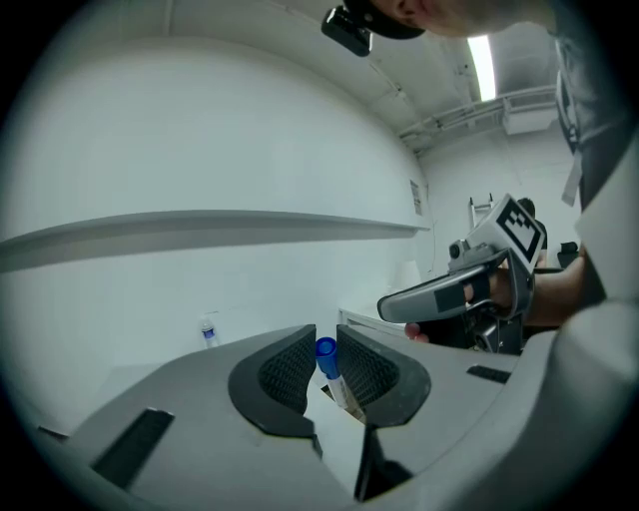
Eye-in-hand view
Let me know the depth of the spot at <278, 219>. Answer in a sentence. It's roughly 0.77 m from the lens.
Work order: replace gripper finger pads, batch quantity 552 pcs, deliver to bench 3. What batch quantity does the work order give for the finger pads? The work order gives a batch quantity of 552 pcs.
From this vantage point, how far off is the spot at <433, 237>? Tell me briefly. Maybe 2.24 m.
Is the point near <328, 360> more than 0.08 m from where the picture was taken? Yes.
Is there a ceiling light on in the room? Yes, a long ceiling light is lit at the top right.
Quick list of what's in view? Gripper jaws, blue-topped item, second hand-held device, person, white walls, ceiling light
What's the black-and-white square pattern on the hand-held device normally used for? Visual tracking by a camera
